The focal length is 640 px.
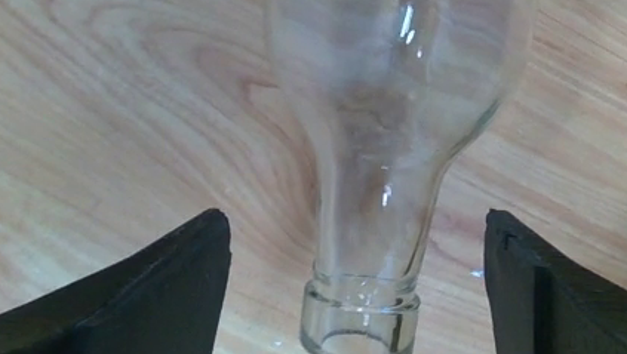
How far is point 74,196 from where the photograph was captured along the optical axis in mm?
230

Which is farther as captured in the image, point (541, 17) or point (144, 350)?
point (541, 17)

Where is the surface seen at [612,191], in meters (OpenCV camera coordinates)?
(0.115, 0.006, 0.233)

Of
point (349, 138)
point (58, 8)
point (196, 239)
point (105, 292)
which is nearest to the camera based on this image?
point (105, 292)

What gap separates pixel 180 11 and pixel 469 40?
11.6cm

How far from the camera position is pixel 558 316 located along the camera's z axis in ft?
0.29

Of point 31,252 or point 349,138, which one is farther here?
point 31,252

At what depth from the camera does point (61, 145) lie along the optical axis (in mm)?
227

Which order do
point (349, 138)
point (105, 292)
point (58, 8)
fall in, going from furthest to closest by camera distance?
point (58, 8) > point (349, 138) > point (105, 292)

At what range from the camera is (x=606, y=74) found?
226mm

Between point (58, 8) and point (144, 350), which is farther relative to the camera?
point (58, 8)

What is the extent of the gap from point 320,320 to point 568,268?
0.240 ft

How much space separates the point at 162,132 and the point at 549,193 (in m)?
0.14

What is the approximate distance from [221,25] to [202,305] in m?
0.12

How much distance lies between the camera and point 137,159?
0.23 m

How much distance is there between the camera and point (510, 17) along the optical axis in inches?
5.61

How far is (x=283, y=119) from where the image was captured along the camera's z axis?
8.92 inches

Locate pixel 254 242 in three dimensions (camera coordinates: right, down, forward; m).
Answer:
(-0.020, 0.023, 0.234)

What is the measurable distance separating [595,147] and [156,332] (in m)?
0.18

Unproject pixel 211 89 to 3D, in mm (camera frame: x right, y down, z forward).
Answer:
(-35, -31, 224)

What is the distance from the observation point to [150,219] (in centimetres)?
23.2

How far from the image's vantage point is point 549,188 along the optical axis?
0.23 m

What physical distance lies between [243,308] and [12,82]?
0.364ft
